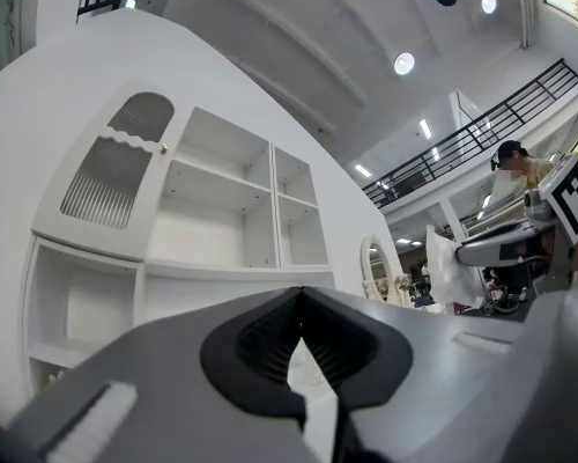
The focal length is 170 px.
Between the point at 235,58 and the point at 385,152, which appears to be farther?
the point at 385,152

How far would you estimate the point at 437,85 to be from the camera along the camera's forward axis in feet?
10.06

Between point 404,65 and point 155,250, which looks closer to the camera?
point 155,250

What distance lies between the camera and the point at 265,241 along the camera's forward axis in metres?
0.68

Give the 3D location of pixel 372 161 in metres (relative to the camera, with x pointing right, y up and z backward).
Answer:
(2.940, 2.409, -5.362)

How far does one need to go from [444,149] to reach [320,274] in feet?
18.61

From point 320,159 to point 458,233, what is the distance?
381.9 cm

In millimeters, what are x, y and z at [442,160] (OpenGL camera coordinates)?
(4340, 1885, -3611)

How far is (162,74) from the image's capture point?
2.429 ft

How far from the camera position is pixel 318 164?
1.68 meters

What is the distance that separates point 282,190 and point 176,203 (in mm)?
656

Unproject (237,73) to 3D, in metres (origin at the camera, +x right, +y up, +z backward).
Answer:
(-0.575, 1.603, -1.343)

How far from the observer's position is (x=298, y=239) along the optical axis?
971mm

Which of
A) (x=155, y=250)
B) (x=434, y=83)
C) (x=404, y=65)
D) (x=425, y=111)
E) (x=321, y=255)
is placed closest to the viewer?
(x=155, y=250)

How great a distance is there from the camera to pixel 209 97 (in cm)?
97.6

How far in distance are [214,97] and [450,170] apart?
16.385 feet

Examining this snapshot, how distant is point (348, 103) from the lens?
4239mm

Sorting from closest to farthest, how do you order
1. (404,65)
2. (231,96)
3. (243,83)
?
(231,96), (243,83), (404,65)

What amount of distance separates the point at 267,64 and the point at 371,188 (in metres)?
4.87

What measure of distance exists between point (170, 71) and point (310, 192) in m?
1.32

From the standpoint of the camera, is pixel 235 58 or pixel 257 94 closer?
pixel 257 94

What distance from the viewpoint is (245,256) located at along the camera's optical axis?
0.80 metres

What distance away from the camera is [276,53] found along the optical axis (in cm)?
310.8
